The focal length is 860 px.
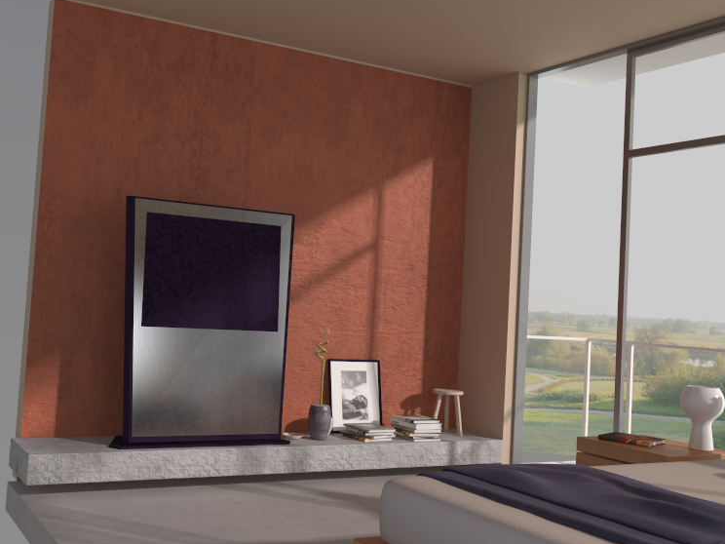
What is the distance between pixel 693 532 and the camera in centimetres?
272

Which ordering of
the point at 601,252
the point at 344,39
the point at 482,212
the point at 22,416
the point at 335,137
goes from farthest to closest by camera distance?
the point at 601,252 > the point at 482,212 > the point at 335,137 > the point at 344,39 > the point at 22,416

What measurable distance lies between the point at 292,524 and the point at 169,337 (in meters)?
1.46

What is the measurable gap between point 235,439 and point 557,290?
61.3 feet

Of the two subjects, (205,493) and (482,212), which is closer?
(205,493)

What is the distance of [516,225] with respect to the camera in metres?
6.87

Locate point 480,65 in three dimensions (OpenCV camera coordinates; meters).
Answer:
(0.92, -1.61, 6.77)

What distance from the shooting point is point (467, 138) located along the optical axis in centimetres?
735

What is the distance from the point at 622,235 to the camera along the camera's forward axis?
6.10m

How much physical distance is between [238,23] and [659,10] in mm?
2758

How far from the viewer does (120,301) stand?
577 centimetres

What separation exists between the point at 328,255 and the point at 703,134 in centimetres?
1914

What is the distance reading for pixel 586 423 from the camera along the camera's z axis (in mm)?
7248

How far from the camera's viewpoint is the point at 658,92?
76.4 ft

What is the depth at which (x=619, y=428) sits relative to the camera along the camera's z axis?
19.7ft

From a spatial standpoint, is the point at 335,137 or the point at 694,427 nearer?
the point at 694,427

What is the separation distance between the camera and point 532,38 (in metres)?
6.04

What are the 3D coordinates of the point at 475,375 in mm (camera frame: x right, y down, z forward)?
(910, 841, 7108)

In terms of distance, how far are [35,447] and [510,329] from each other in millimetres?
3603

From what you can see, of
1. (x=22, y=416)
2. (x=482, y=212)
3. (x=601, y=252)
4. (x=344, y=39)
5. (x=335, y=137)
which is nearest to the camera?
(x=22, y=416)

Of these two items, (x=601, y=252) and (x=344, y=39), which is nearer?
(x=344, y=39)

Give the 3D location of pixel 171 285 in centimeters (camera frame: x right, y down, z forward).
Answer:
(-124, 9, 552)

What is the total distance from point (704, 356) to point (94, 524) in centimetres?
2095
